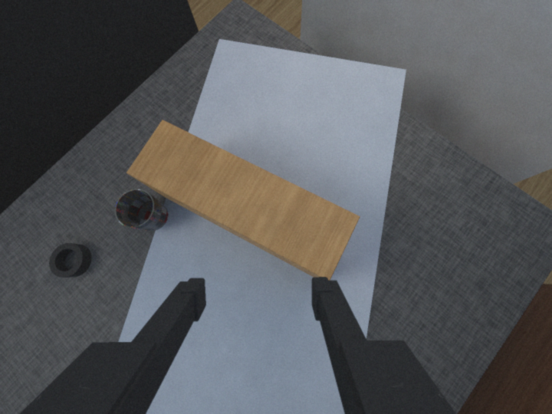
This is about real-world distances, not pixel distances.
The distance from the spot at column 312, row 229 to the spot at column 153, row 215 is 22 centimetres.
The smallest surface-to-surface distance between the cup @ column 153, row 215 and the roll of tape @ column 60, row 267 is 8 centimetres.
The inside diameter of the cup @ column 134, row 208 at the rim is 5 centimetres.
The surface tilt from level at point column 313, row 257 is 0°.
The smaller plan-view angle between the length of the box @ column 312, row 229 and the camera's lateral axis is 28°.
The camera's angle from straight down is 14°.
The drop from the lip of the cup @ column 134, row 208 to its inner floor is 5 centimetres.
